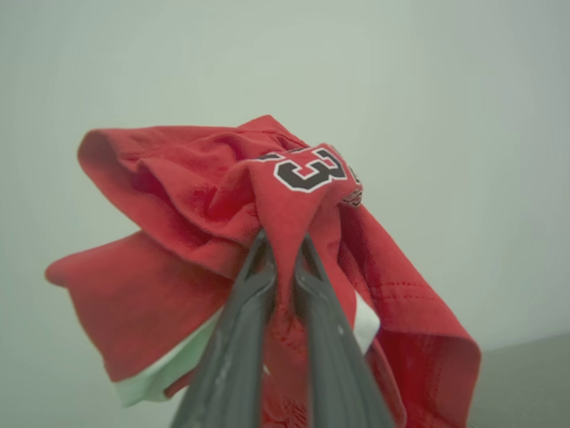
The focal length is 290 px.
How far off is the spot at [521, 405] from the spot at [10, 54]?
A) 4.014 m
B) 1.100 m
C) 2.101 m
B
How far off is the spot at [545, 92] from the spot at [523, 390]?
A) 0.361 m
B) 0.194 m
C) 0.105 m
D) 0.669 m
D
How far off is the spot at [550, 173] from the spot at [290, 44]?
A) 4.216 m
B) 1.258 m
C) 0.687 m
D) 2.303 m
C
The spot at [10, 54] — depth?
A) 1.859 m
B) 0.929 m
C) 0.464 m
C
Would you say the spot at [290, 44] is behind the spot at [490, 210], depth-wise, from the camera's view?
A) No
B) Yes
A
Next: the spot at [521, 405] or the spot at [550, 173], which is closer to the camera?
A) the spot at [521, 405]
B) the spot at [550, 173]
A
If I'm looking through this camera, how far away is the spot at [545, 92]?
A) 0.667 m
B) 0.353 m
A
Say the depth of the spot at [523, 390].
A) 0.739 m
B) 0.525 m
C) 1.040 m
B
